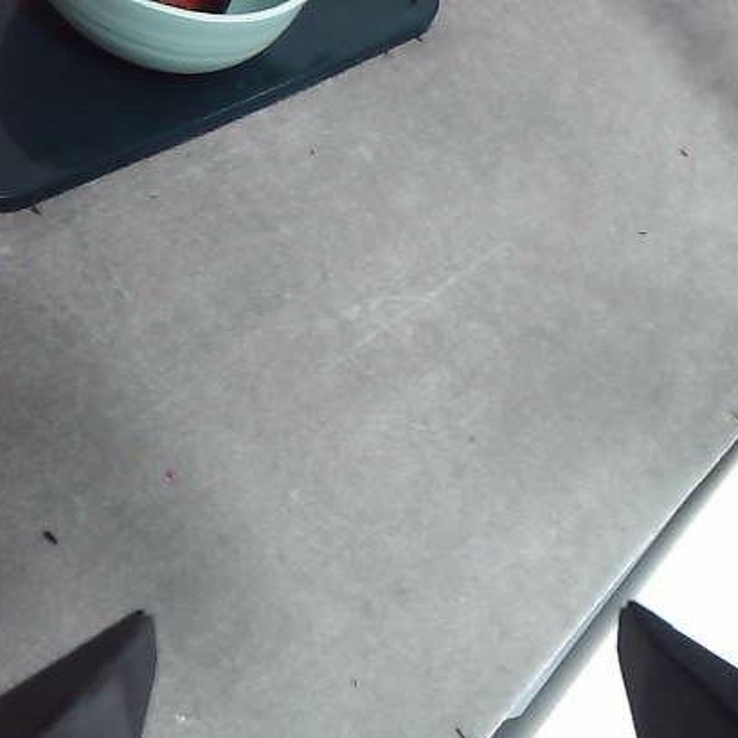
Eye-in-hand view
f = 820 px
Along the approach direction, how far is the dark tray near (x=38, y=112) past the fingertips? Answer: Estimated 22.7 cm.
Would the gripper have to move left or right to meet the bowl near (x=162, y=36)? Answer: Left, that's it.
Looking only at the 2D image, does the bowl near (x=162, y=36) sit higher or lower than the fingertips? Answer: In the 2D image, the bowl near (x=162, y=36) appears higher than the fingertips.
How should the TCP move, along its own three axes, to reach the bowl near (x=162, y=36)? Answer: The hand-frame displacement from the fingertips to the bowl near (x=162, y=36) is 8.2 cm left, 10.1 cm up and 21.9 cm forward.
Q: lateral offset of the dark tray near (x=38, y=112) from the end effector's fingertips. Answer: 13.3 cm left to line up with the dark tray near (x=38, y=112).
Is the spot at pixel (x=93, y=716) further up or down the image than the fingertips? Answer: The spot at pixel (x=93, y=716) is further down in the image.
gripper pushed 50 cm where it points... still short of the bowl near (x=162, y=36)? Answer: No.
